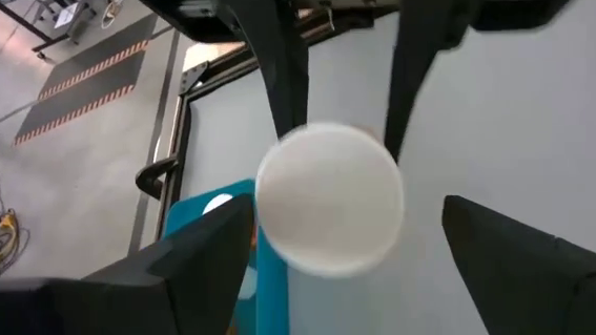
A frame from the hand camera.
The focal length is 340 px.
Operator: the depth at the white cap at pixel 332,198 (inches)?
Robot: approx. 3.8 in
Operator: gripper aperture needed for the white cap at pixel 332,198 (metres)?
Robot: approx. 0.043 m
